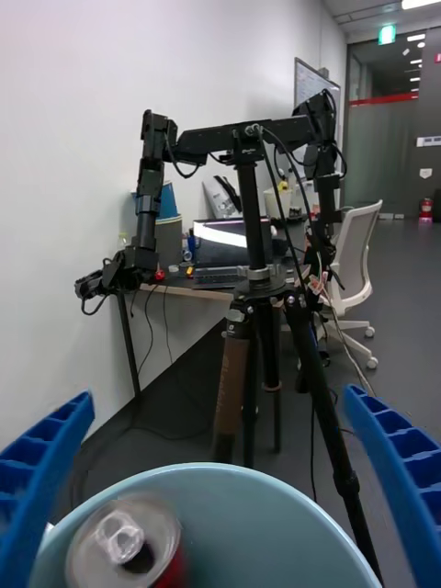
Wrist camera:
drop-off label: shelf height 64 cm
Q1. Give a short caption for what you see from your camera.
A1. Black robot arms on a tripod

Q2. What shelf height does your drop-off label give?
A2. The label gives a shelf height of 64 cm.

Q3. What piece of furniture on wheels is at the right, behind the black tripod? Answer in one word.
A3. Chair

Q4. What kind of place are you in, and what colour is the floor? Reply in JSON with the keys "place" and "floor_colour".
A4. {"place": "office or lab", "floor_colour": "dark grey"}

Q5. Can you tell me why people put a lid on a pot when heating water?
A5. A lid keeps the heat in, so the water boils sooner.

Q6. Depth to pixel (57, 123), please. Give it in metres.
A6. 1.30 meters

